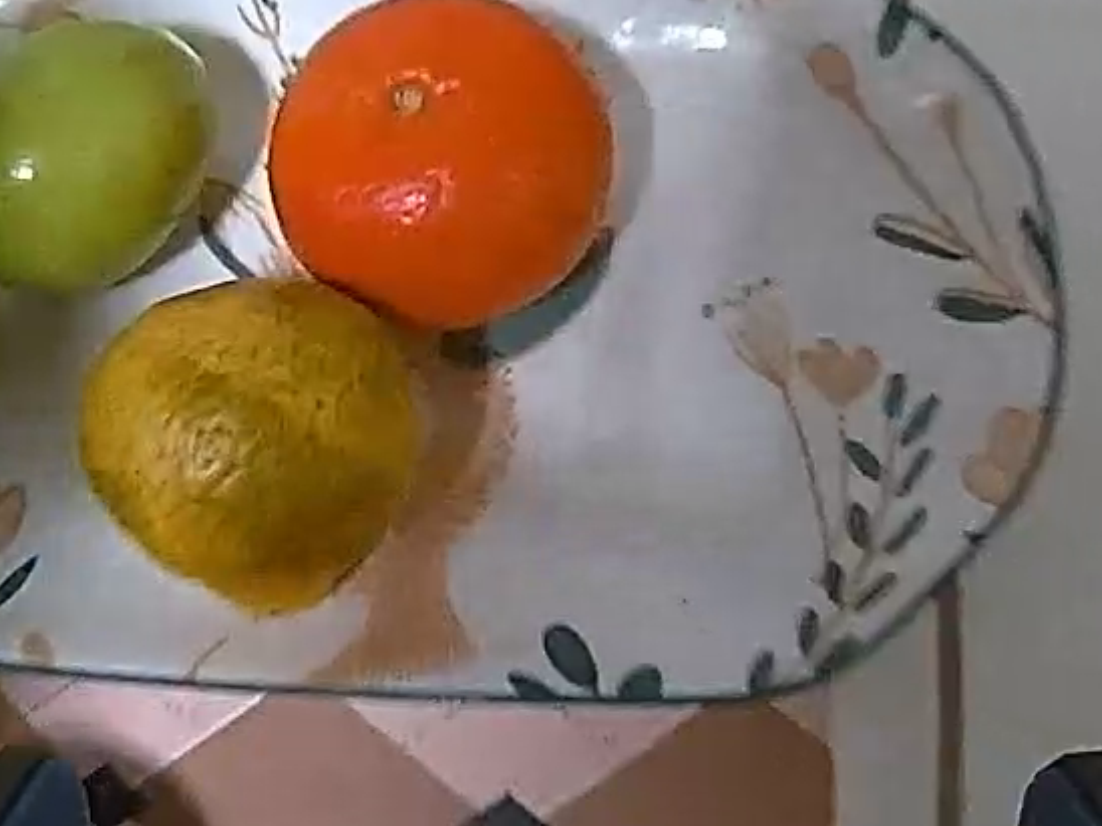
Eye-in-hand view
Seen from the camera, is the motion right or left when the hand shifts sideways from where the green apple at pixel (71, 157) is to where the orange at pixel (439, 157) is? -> Right
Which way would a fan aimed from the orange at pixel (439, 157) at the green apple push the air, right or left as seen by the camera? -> Left
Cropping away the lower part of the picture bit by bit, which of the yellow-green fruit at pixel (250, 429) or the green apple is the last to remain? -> The green apple
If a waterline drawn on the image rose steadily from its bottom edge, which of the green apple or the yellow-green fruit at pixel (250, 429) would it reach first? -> The yellow-green fruit
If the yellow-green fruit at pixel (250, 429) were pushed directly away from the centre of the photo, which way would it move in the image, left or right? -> Left
